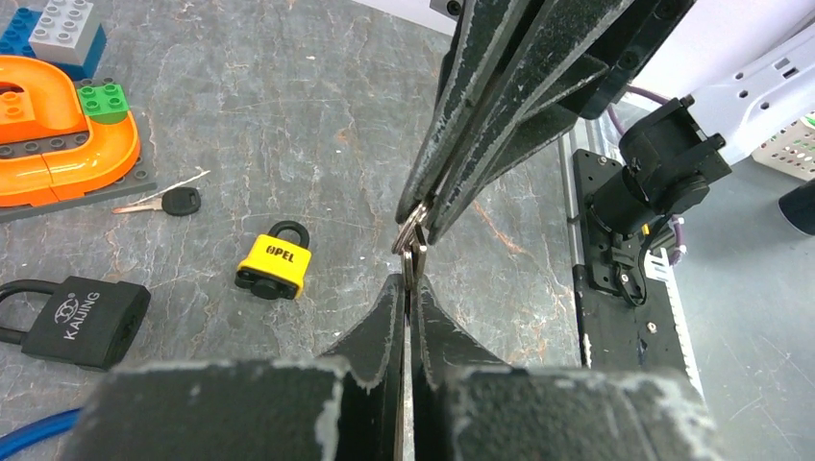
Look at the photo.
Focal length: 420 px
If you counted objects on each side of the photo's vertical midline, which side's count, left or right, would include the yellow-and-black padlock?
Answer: Left.
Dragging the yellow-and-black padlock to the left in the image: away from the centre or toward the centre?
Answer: Away from the centre.
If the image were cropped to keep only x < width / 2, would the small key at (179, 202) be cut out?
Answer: No.
